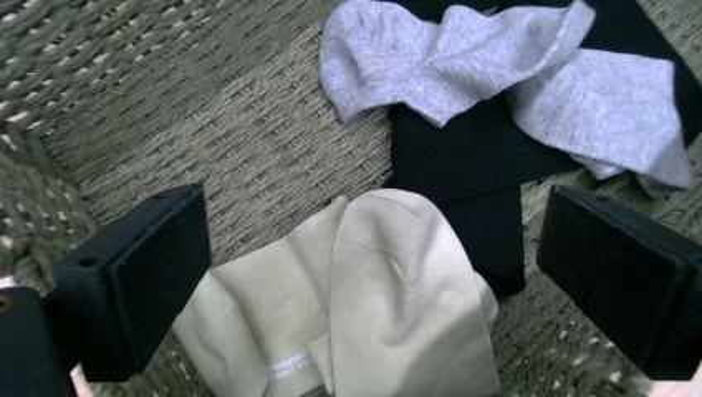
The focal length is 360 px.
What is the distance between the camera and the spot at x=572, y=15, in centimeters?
17.0 cm.
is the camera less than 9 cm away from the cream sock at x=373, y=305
No.
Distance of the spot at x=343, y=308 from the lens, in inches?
6.9 in.
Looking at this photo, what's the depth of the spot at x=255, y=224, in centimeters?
19.7 cm.
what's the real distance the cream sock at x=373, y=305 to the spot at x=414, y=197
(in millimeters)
57 mm.
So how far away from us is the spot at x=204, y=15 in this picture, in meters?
0.202 m.
